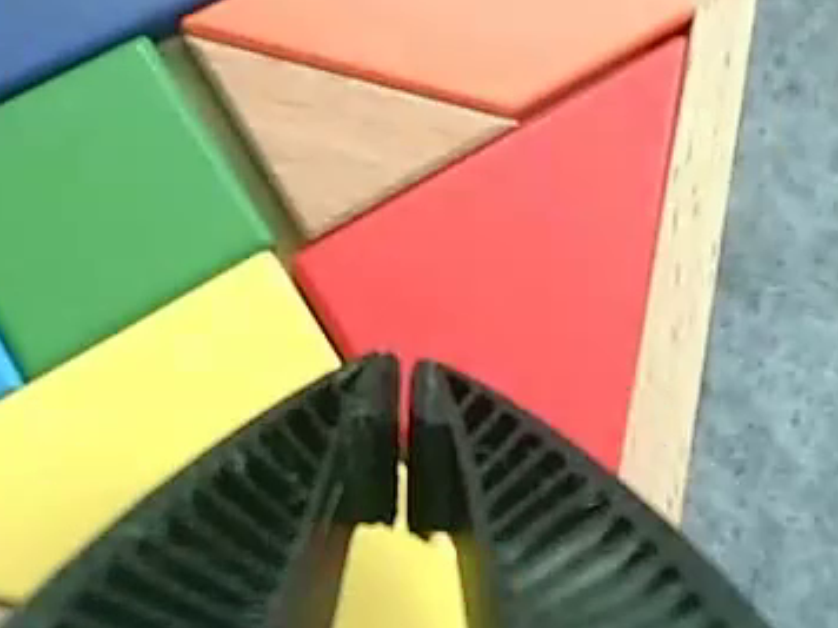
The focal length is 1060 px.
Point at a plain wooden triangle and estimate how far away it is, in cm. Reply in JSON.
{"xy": [330, 137], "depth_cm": 14.8}
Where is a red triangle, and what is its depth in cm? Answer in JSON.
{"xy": [535, 255], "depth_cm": 14.9}
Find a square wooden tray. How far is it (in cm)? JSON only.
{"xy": [719, 182], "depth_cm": 15.6}
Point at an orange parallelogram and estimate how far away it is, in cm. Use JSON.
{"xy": [439, 5], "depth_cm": 15.8}
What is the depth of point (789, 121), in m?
0.172
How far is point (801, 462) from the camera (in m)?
0.157
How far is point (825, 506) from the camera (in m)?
0.155
